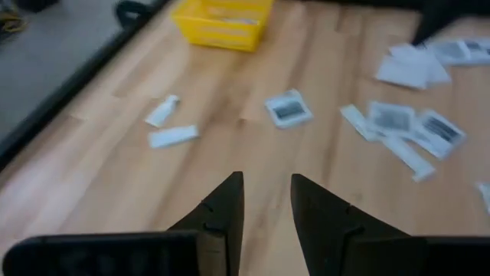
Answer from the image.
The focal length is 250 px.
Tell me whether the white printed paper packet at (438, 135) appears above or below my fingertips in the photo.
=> In the photo, the white printed paper packet at (438, 135) is above the fingertips.
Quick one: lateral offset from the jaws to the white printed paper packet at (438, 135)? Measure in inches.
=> To line the gripper up with the white printed paper packet at (438, 135), it needs to move 8.6 in right.
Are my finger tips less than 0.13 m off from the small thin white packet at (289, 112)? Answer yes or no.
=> No
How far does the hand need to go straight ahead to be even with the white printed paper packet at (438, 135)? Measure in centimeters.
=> Ignoring sideways offset, the white printed paper packet at (438, 135) is ahead of the fingertips along the tool axis by 18.4 cm.
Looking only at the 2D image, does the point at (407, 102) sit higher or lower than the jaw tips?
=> The point at (407, 102) is higher in the 2D image.
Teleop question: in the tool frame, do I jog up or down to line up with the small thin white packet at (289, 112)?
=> In the end effector's frame, pointing straight at the small thin white packet at (289, 112) requires the gripper to move down.
